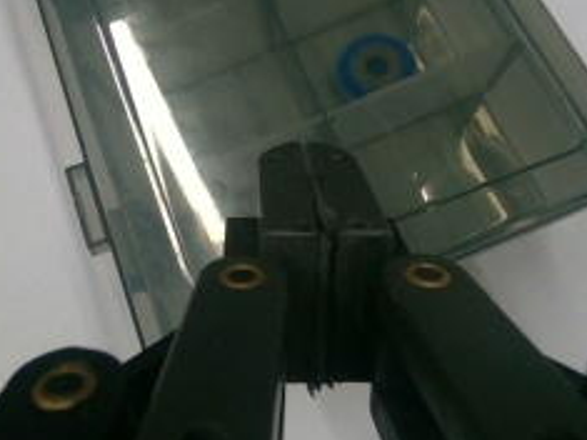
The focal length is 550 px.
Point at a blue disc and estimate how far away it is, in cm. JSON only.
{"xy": [375, 58], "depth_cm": 19.8}
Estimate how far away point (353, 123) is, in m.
0.16
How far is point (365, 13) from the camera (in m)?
0.21
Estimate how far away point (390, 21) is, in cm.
20.9
